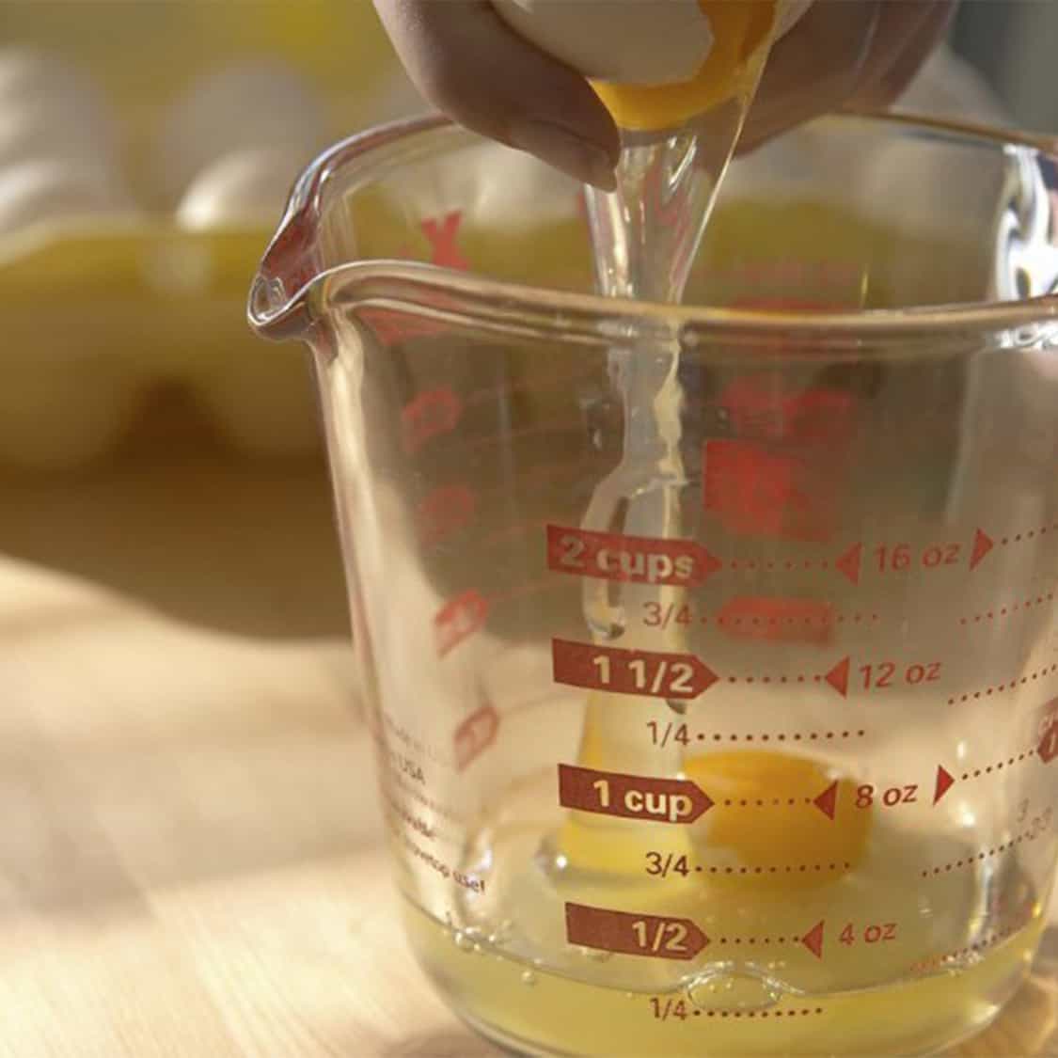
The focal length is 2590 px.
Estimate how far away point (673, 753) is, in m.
0.41
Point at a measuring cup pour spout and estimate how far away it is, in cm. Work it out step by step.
Pixel: (311, 235)
Opposite edges: (259, 332), (394, 123)
Span in the image = √((394 − 259)² + (332 − 123)²) = 249 px
Physical span ≈ 3.9 cm
Distance = focal length × physical span / span in the image = 2590 × 3.9 / 249 = 40.6 cm
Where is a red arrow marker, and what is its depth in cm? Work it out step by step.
Pixel: (631, 796)
Opposite edges: (559, 785), (711, 806)
Span in the image = √((711 − 559)² + (806 − 785)²) = 153 px
Physical span ≈ 2.3 cm
Distance = focal length × physical span / span in the image = 2590 × 2.3 / 153 = 38.9 cm
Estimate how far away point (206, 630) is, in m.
0.56
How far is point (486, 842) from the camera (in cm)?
43.5
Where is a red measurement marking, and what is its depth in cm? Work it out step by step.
Pixel: (627, 557)
Opposite edges: (547, 548), (718, 567)
Span in the image = √((718 − 547)² + (567 − 548)²) = 172 px
Physical span ≈ 2.5 cm
Distance = focal length × physical span / span in the image = 2590 × 2.5 / 172 = 37.6 cm
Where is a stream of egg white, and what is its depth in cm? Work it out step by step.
Pixel: (650, 398)
Opposite edges: (618, 768), (761, 59)
Span in the image = √((761 − 618)² + (768 − 59)²) = 723 px
Physical span ≈ 11.4 cm
Distance = focal length × physical span / span in the image = 2590 × 11.4 / 723 = 40.8 cm
